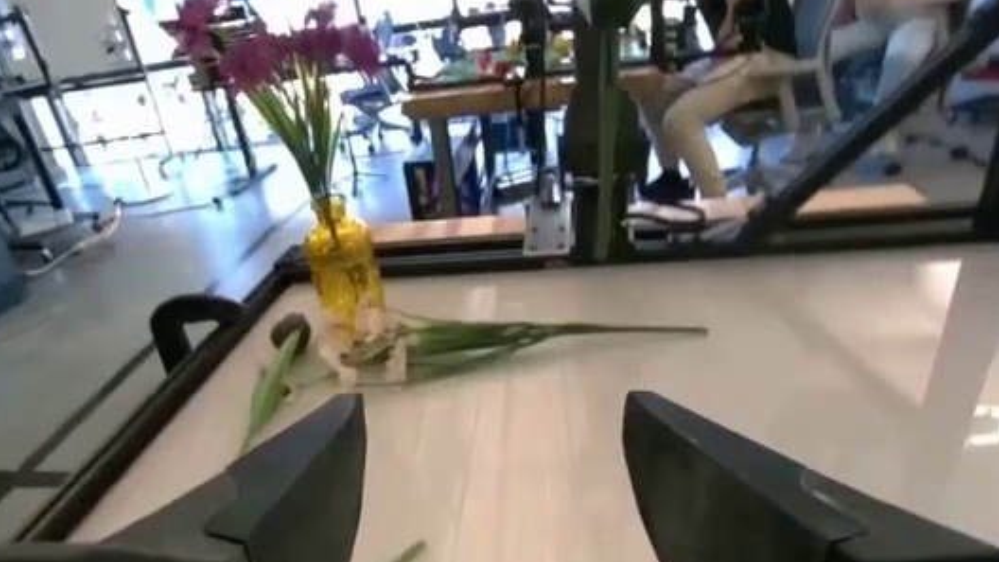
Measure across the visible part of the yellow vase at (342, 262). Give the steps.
Real size ≈ 6.2 cm
Endpoints: (312, 270), (373, 255)
Apparent size = √((373 − 312)² + (270 − 255)²) = 63 px
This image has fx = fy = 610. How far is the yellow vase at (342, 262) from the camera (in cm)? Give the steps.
Distance = focal length × real size / apparent size = 610 × 6.2 / 63 = 60.0 cm
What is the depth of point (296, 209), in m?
3.938
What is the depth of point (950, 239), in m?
0.579
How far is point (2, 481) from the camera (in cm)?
184.1
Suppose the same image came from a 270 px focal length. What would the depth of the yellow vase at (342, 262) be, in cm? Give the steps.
Distance = focal length × real size / apparent size = 270 × 6.2 / 63 = 26.6 cm
